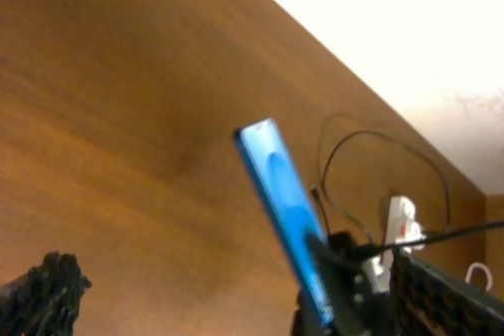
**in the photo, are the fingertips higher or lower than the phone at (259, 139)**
Lower.

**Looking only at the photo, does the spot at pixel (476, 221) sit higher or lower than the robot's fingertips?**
Higher.

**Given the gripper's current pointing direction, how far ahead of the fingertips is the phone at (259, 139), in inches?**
~6.1 in.

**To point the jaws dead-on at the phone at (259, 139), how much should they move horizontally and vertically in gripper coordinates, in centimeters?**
Right 1.6 cm / down 2.5 cm.

